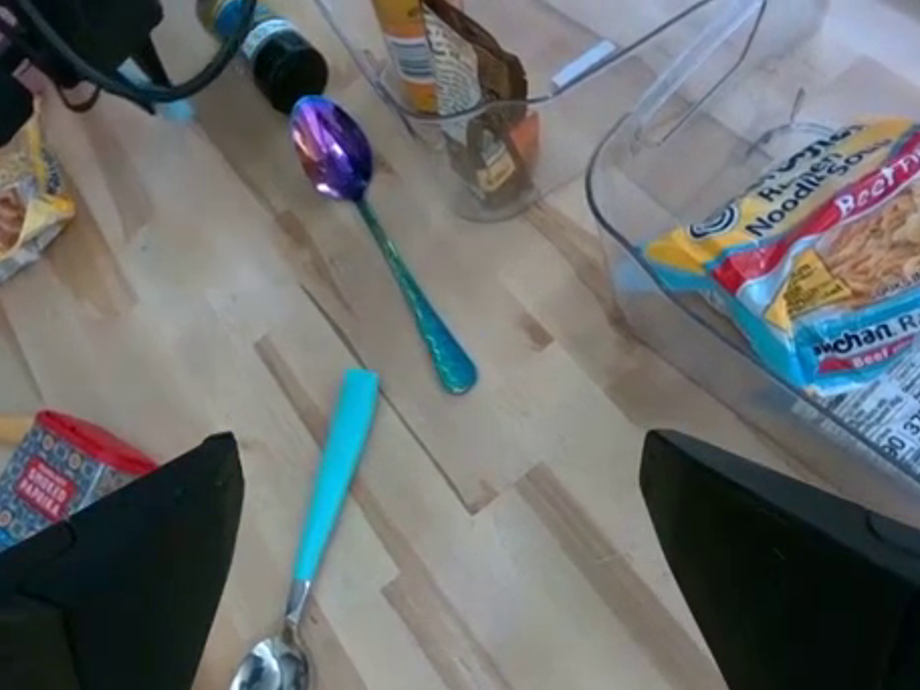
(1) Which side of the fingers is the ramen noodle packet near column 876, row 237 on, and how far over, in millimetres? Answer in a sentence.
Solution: The arm's lateral step to align the jaws with the ramen noodle packet near column 876, row 237 is 169 mm right.
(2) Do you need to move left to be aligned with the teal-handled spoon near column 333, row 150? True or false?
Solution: True
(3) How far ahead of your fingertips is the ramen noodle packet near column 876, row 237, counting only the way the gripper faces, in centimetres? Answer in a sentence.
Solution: The forward distance from the fingertips along the approach axis to the ramen noodle packet near column 876, row 237 is 14.9 cm.
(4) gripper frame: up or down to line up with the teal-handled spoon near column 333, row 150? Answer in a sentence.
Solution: To aim directly at the teal-handled spoon near column 333, row 150, the end effector must shift, in its own frame, up.
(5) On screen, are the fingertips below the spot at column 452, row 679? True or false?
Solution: False.
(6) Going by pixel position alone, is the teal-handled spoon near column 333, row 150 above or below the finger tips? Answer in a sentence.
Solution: In the shot, the teal-handled spoon near column 333, row 150 is above the finger tips.
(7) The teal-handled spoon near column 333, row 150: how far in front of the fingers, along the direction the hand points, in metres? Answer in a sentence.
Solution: The forward distance from the fingertips along the approach axis to the teal-handled spoon near column 333, row 150 is 0.304 m.
